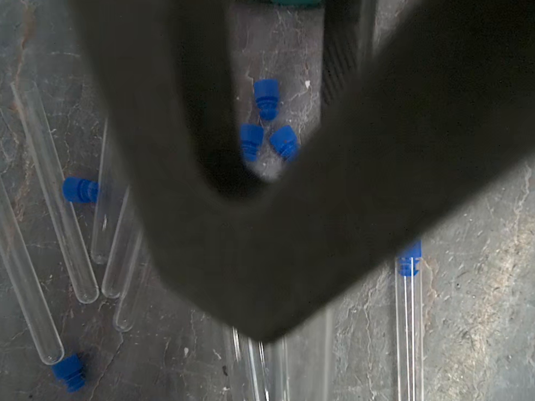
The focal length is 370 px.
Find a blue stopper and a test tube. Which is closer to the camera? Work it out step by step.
Blue stopper: at (267, 88), depth ~ 23.3 cm
Test tube: at (27, 94), depth ~ 25.9 cm
Comparison: 23.3 < 25.9
Answer: blue stopper
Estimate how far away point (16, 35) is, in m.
0.26
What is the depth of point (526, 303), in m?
0.22
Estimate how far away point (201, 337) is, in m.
0.24
